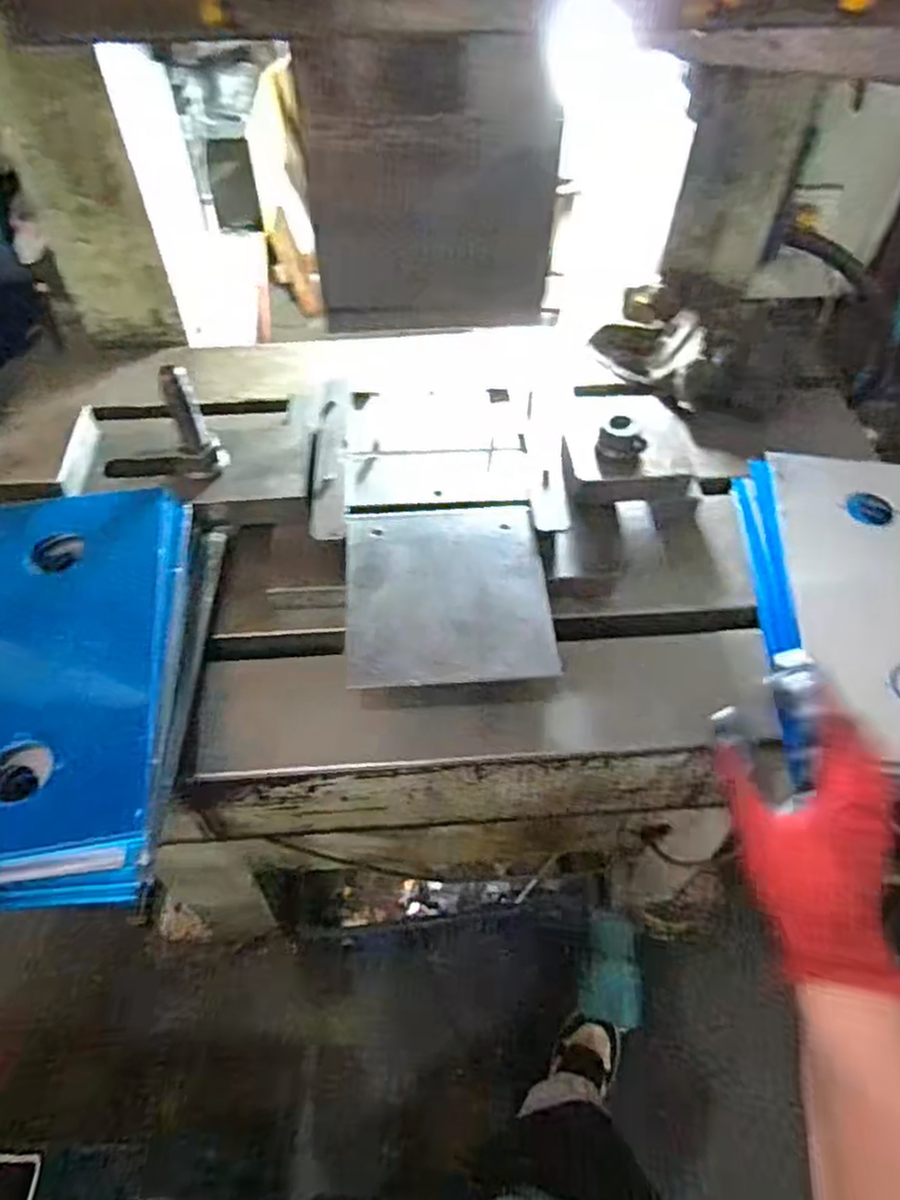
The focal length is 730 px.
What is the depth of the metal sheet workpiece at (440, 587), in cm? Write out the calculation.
Edge pixels: (345, 598), (549, 598)
True size ~ 14.9 cm
Size in pixels = 549 - 345 = 204 px
Distance = focal length * true size / size in pixels = 730 * 14.9 / 204 = 53.3 cm
